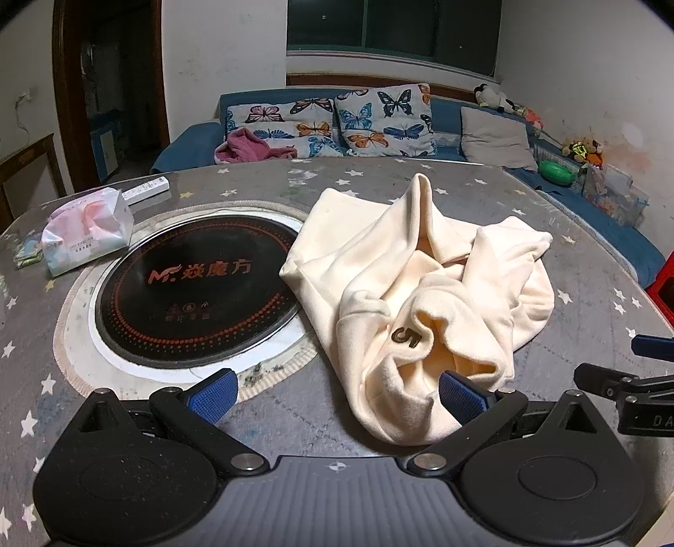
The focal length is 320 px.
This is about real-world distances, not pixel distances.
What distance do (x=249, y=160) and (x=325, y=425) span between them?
137.3 centimetres

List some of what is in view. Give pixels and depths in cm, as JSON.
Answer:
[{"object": "black round cooktop", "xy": [194, 295], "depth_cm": 27.3}, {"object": "crumpled cream garment", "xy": [421, 295], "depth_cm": 20.5}, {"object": "grey star-patterned table", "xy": [295, 404], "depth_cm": 19.4}, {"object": "tissue pack", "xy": [86, 236], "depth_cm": 27.8}, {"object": "white remote", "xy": [145, 189], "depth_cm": 42.5}, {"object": "blue sofa", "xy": [446, 116], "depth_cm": 181.9}]

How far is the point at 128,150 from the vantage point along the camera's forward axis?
2.690 m

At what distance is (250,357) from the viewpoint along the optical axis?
0.223 m

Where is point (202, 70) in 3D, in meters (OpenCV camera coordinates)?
(-0.846, -1.408, 1.432)

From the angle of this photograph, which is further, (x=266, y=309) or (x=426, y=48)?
(x=426, y=48)

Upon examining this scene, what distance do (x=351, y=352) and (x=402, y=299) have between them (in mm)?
85

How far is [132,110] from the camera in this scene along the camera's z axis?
2.449 metres

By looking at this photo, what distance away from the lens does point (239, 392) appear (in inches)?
7.82

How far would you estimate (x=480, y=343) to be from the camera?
7.54 inches

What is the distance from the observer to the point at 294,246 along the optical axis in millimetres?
317

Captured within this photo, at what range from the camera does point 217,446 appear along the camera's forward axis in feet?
0.213

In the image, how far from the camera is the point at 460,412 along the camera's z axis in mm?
112

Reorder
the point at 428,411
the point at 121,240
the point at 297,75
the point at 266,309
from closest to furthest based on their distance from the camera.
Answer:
the point at 428,411, the point at 266,309, the point at 121,240, the point at 297,75

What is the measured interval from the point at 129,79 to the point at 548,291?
3968 millimetres

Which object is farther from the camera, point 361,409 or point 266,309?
point 266,309

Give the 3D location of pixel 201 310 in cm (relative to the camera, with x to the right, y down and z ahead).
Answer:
(-12.2, 1.3, 26.0)

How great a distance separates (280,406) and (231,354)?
0.201 feet
